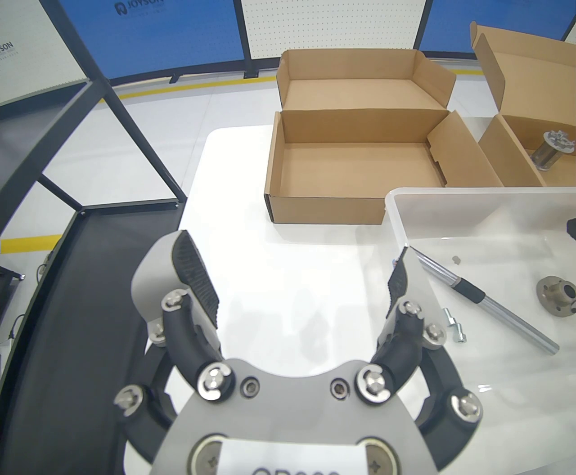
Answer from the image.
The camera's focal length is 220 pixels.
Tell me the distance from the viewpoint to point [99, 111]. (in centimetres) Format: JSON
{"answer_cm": 156.9}
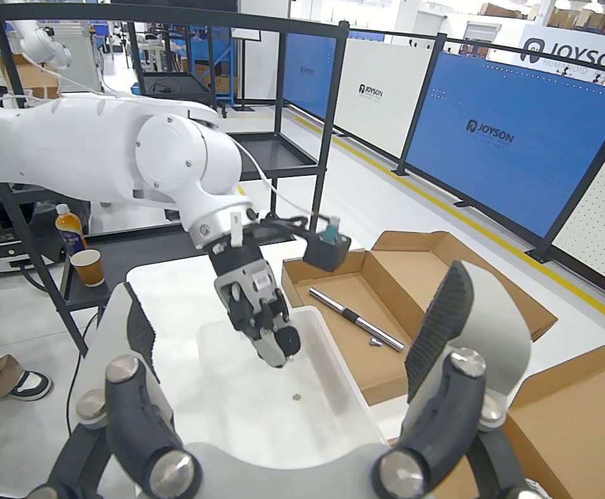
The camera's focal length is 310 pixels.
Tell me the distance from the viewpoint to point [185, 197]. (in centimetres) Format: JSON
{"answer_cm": 30.6}
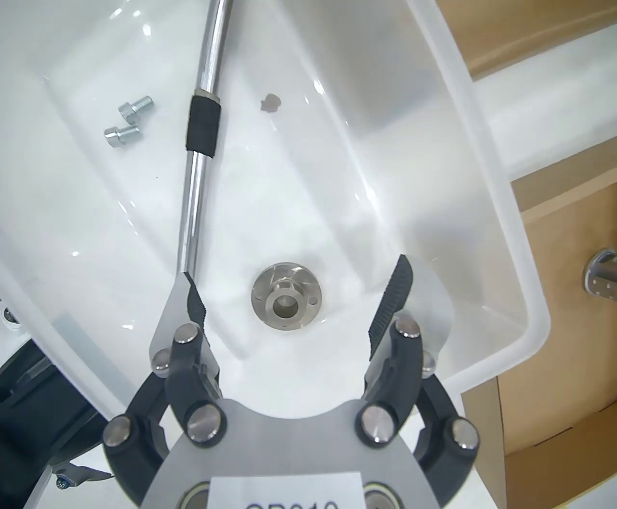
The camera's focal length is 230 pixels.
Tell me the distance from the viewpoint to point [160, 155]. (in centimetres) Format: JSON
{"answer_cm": 16.7}
